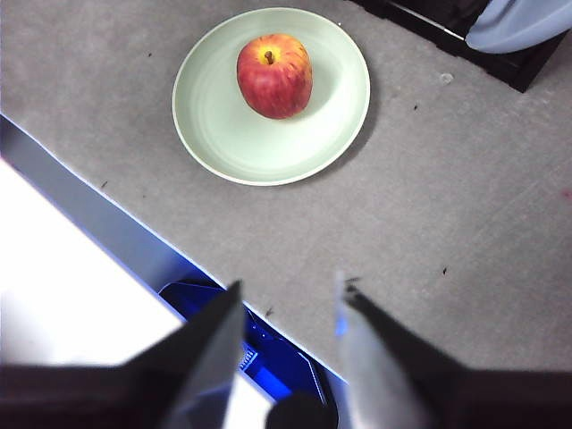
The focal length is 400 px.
Of the point at (188,164) and the point at (283,63), is the latter farther from the camera? True or false?
False.

Of the point at (210,215) and the point at (525,320), is the latter farther from the camera? True or false?
False.

Of the point at (393,66) and the point at (529,50), is the latter farther from the camera? True or false?
False.

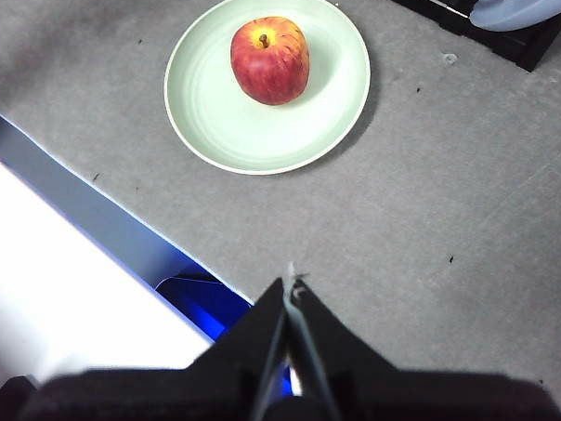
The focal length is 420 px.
Of the point at (152,159) and the point at (369,281), is the latter farther from the camera? True or false?
False.

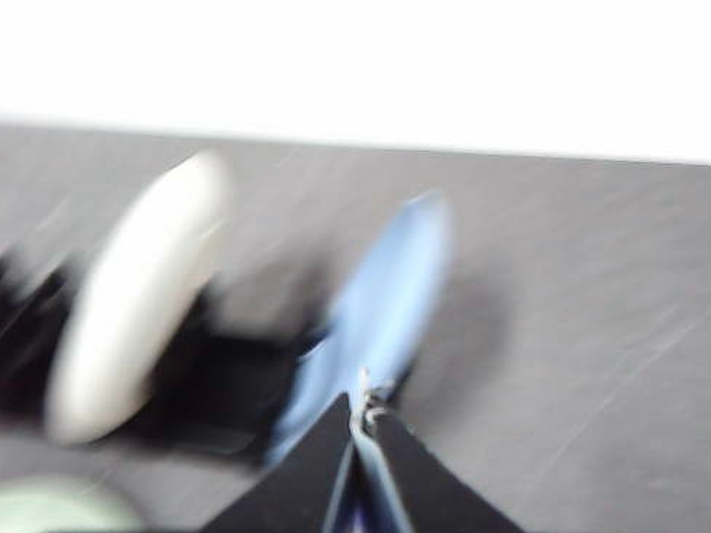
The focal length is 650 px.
Of the point at (485,210) and the point at (506,339), is the latter farther from the camera? True or false?
False.

